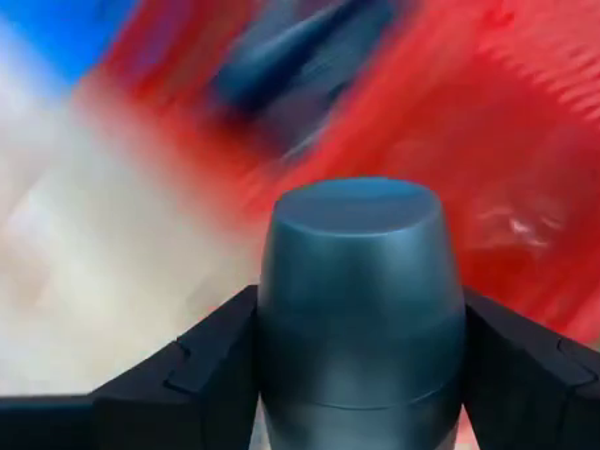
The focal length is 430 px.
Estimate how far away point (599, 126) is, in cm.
19.6
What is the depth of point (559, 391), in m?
0.062
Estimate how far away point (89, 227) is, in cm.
26.5
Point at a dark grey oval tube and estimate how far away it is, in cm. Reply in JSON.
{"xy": [360, 308], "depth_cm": 7.2}
